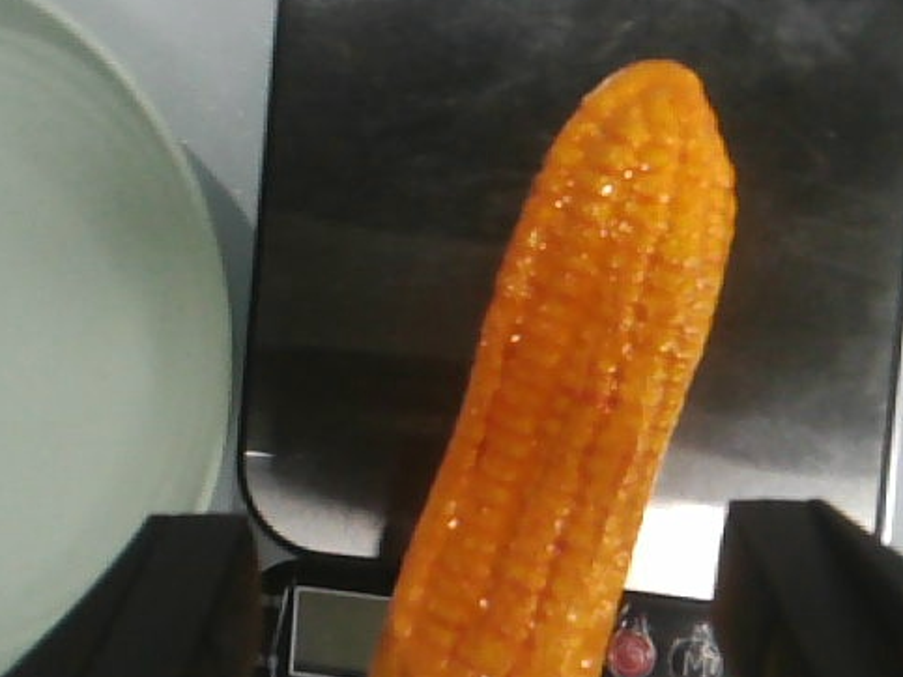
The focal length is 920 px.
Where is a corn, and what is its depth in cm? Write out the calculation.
Pixel: (501, 612)
Edges: (466, 395), (662, 456)
Span in the image = sqrt((662 - 466)^2 + (456 - 395)^2) = 205 px
Real span: about 3.7 cm
Depth = focal length * real span / span in the image = 920 * 3.7 / 205 = 16.6 cm
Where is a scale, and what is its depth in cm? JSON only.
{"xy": [447, 28], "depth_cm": 20.0}
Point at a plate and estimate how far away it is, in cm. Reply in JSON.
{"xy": [53, 316], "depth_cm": 24.6}
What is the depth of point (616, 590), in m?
0.164
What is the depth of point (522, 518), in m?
0.162
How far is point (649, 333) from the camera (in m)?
0.161
